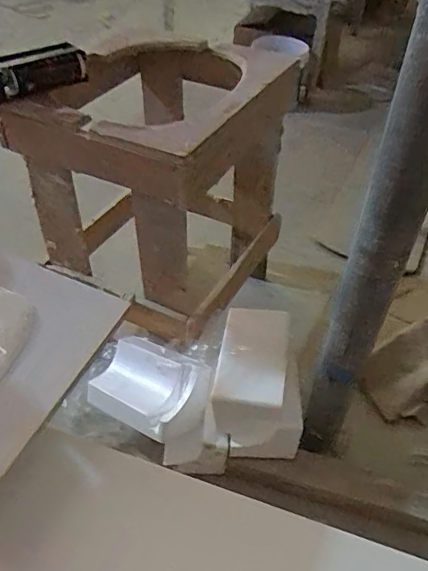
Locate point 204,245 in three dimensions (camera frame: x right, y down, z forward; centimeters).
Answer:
(-3.1, -13.0, 166.4)

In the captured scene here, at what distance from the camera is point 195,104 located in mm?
1264

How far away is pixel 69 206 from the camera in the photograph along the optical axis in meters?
1.075

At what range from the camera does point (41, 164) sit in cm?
102.5

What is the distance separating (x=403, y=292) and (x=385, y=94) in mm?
1308

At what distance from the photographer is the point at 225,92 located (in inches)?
47.26

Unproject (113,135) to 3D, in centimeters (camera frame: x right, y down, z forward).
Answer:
(-17.3, -25.9, 88.4)

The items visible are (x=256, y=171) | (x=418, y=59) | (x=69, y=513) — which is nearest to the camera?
(x=69, y=513)

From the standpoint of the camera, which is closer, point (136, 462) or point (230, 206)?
point (136, 462)

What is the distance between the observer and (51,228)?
45.35 inches

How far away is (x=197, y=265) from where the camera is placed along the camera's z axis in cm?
172.2

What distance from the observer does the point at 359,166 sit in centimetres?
201.9

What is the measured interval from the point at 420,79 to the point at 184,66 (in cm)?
75.8

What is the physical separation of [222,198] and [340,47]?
148.7cm

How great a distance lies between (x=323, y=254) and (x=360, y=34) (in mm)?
1408

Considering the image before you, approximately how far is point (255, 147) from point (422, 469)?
2.842ft

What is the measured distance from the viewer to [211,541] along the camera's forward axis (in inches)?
14.08

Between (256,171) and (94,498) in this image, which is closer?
(94,498)

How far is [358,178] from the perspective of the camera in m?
1.961

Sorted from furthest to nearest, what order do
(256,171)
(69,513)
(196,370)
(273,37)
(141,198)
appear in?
(273,37) → (256,171) → (196,370) → (141,198) → (69,513)

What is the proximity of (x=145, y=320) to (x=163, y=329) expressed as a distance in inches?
1.84

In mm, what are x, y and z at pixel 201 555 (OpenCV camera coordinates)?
(-9, 191, 355)

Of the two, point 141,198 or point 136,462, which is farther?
point 141,198
